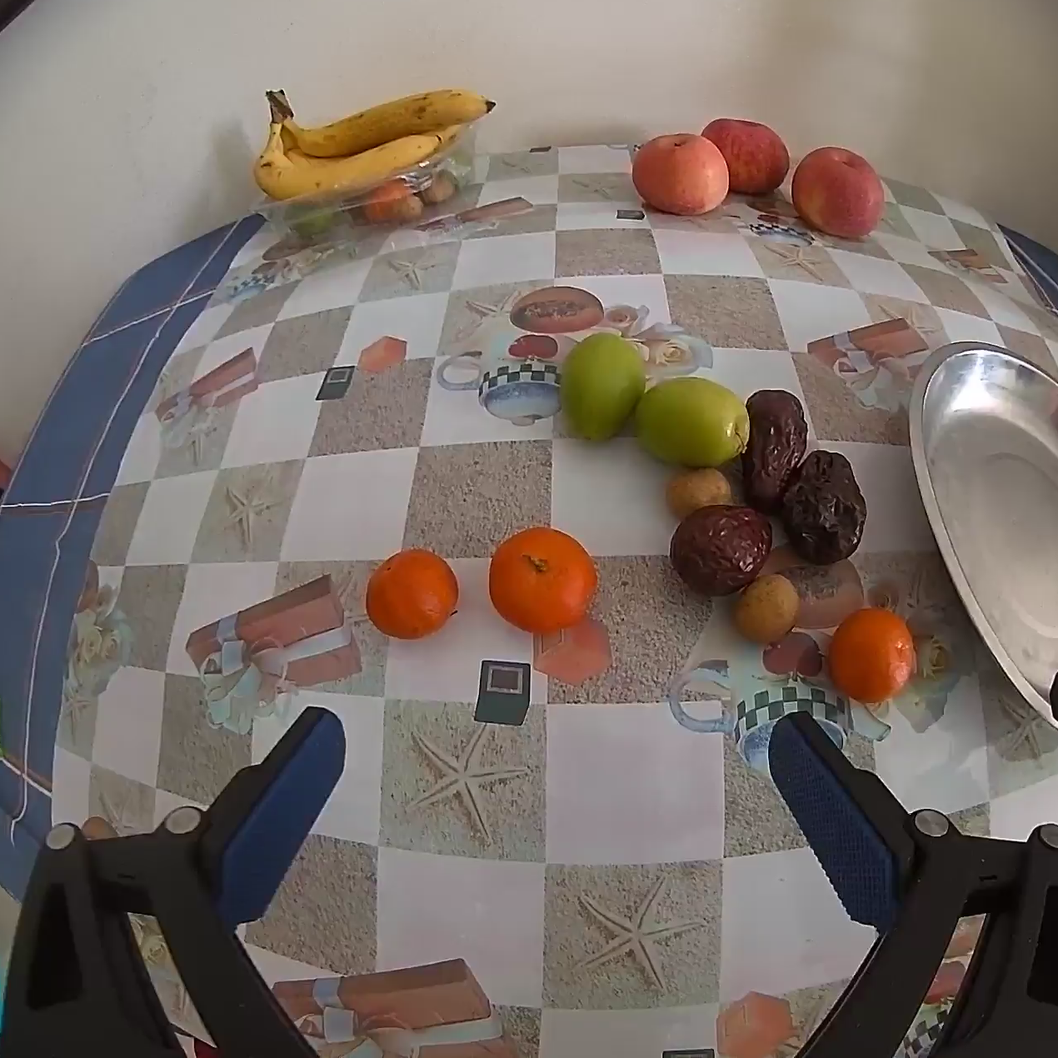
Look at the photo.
Question: In a photo editor, should I drag the small brown fruit at pixel (x=768, y=605) left or right to bring it horizontally closer to the small orange at pixel (x=411, y=597)?
(1) left (2) right
Answer: 1

Question: Camera's view: is leftward or rightward the way to push the small brown fruit at pixel (x=768, y=605) so it ends up touching the small orange at pixel (x=411, y=597)?
(1) leftward (2) rightward
Answer: 1

